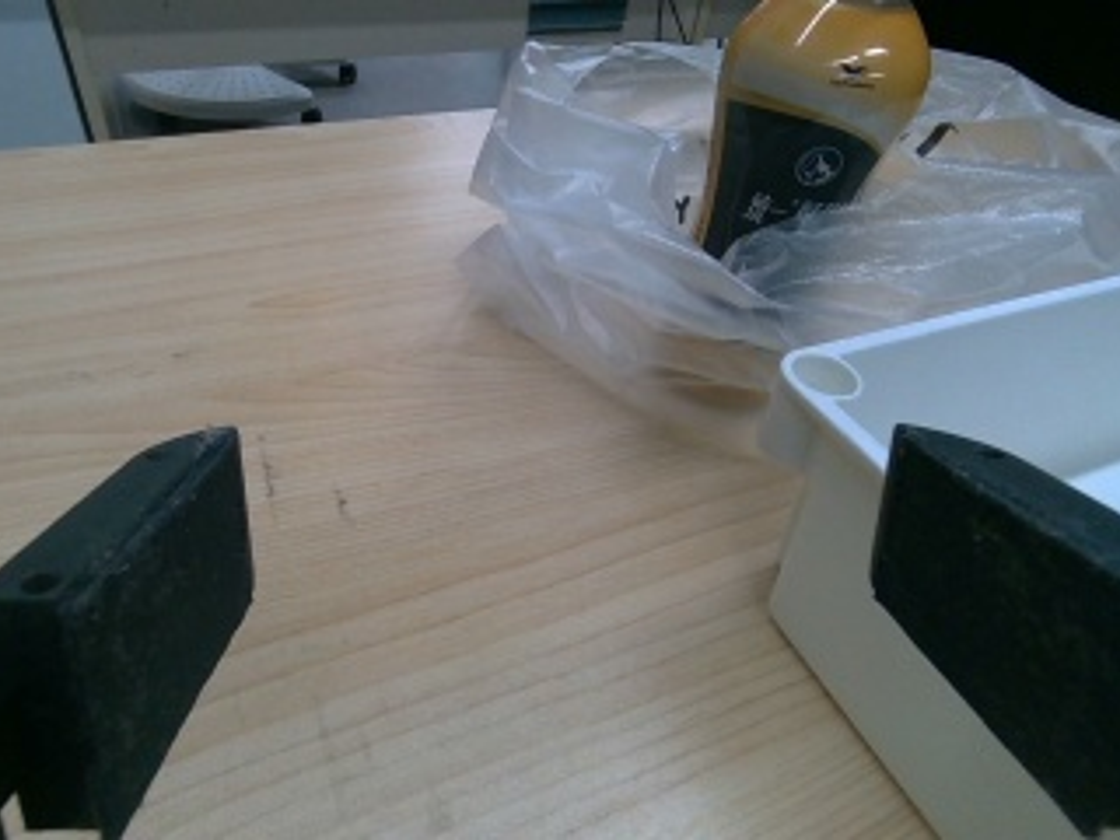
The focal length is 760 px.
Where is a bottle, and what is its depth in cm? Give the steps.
Location: (824, 64)
Edges: (717, 116), (890, 140)
Apparent size = √((890 − 717)² + (140 − 116)²) = 175 px
Actual size ≈ 5.0 cm
Distance = focal length × actual size / apparent size = 760 × 5.0 / 175 = 21.7 cm
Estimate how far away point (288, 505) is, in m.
0.242
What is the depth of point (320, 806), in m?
0.177
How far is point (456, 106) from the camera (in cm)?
204.3
